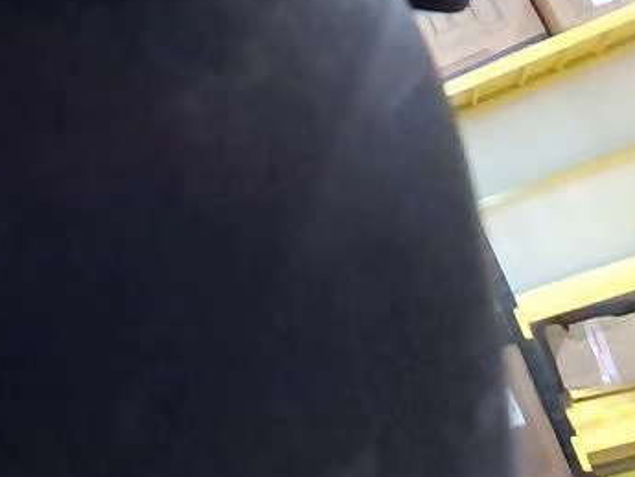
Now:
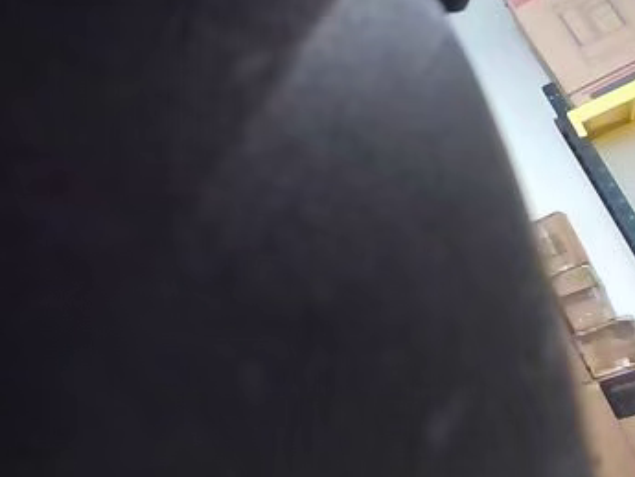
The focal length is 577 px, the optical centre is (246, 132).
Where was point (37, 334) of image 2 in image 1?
on the gripper
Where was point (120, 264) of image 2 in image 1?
out of view
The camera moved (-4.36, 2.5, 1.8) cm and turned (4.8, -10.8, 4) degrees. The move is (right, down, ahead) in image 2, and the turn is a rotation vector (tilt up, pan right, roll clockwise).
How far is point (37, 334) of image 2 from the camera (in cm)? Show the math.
In image 1: it moves with the camera, so can't triangulate
Estimated depth: about 5.7 cm
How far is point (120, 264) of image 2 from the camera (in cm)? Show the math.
In image 1: out of view, so can't triangulate
Estimated depth: about 5.3 cm
